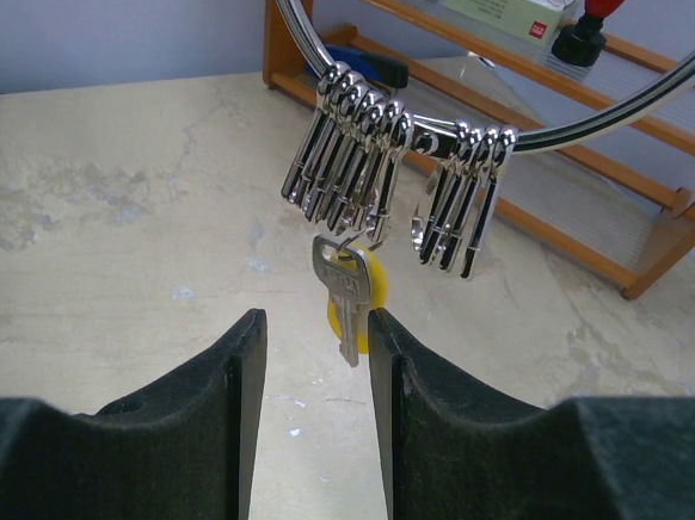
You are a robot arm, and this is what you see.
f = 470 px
How far to the side of the end effector does the wooden rack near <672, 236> lie in millimetres? Leave out the unit. Count right as positive.

+324

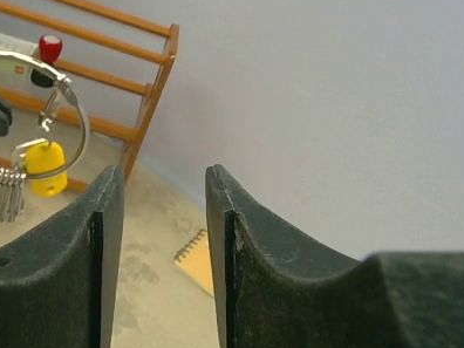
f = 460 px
How far to the side of the end effector does the yellow tag near <45, 156> lie in millimetres? Leave out the unit. Positive means right.

-69

